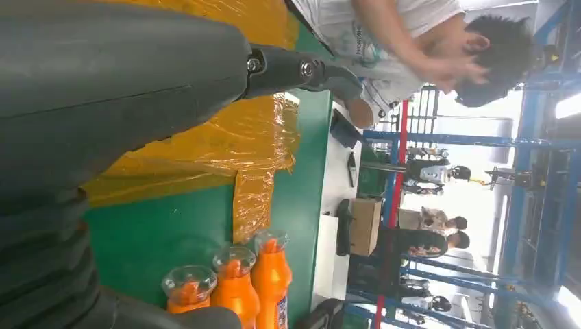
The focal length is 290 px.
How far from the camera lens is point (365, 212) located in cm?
113.5

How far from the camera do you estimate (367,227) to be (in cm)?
111.2

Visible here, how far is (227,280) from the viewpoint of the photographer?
391mm

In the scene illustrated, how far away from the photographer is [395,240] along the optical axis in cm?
181.7

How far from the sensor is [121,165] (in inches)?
10.90
